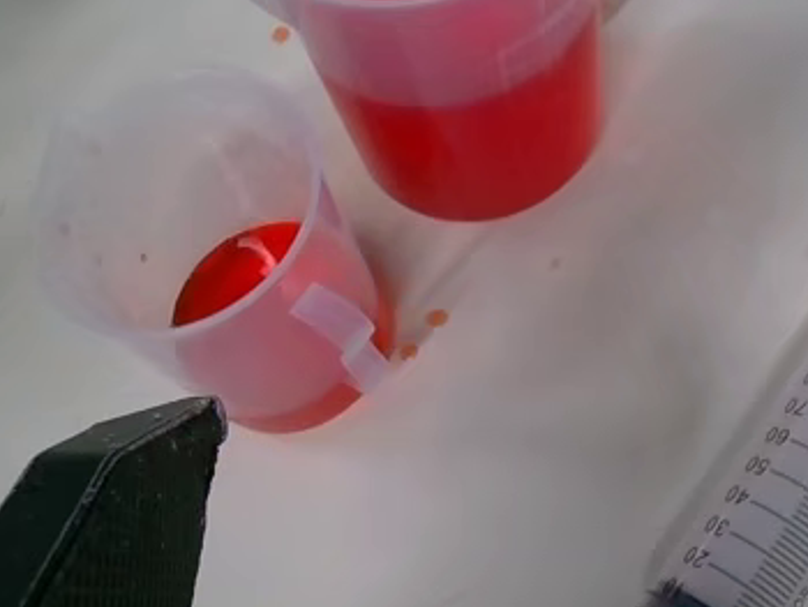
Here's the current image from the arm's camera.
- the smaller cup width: 71 millimetres.
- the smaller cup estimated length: 103 millimetres.
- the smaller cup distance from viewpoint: 259 millimetres.
